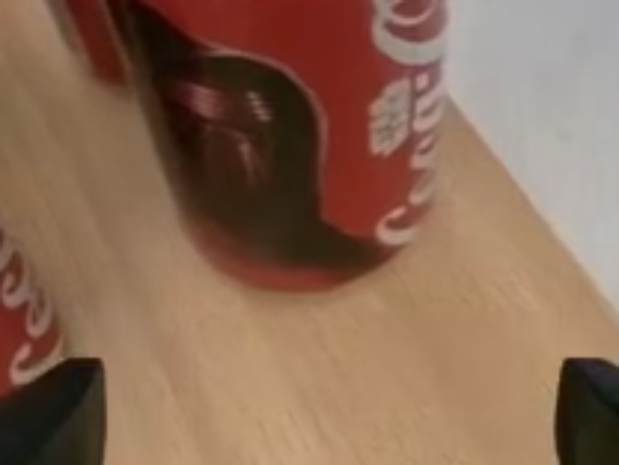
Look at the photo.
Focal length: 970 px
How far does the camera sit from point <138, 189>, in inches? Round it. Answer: 10
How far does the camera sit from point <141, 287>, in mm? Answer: 242
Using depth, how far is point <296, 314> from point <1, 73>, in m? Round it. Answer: 0.12
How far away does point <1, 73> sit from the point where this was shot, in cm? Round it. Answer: 28
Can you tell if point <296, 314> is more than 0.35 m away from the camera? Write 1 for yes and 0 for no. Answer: 0
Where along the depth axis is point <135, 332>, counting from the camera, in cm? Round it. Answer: 24
